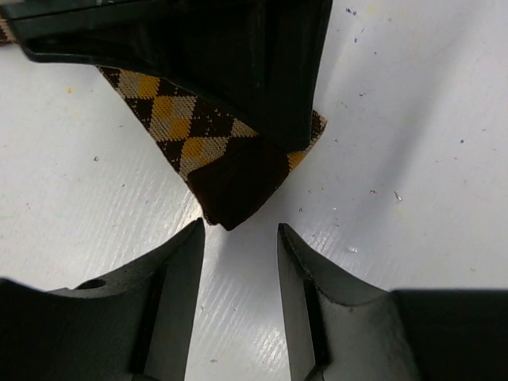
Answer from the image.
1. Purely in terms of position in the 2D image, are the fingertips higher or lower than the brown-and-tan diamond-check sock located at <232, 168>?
Lower
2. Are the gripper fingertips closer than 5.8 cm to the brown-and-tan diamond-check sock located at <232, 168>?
Yes
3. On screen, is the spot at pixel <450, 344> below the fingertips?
Yes
